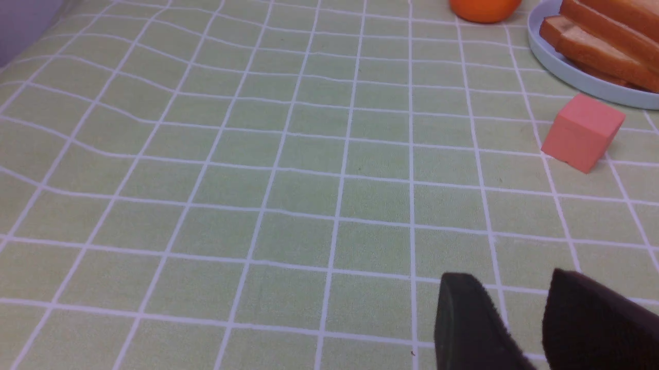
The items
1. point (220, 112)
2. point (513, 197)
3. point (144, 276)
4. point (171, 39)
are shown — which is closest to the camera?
point (144, 276)

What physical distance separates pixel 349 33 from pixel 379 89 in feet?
0.335

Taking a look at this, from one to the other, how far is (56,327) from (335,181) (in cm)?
18.1

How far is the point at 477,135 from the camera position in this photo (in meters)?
0.361

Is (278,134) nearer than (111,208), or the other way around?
(111,208)

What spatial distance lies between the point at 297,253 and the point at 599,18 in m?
0.313

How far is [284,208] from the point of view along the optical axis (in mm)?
300

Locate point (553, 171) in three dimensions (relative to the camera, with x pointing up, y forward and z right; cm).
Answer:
(1.3, 33.3, 15.7)

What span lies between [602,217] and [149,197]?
29.4 cm

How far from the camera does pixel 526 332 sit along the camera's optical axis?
0.796 feet

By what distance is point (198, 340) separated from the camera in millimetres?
233

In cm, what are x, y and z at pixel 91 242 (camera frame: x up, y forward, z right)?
(-3.0, 27.5, -14.2)

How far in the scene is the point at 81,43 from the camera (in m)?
0.437

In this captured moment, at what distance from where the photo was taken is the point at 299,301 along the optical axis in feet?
0.824

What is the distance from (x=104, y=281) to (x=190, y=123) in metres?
0.148

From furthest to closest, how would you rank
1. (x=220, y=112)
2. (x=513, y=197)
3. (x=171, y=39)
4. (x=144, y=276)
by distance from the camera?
(x=171, y=39), (x=220, y=112), (x=513, y=197), (x=144, y=276)

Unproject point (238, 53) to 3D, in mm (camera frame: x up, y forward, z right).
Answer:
(129, 437, -88)

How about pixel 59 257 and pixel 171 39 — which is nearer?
pixel 59 257

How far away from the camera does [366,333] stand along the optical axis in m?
0.240

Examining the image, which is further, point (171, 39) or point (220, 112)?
point (171, 39)

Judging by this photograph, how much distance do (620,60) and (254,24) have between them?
334 mm

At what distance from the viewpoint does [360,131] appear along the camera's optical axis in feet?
1.184

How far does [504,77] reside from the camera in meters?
0.422
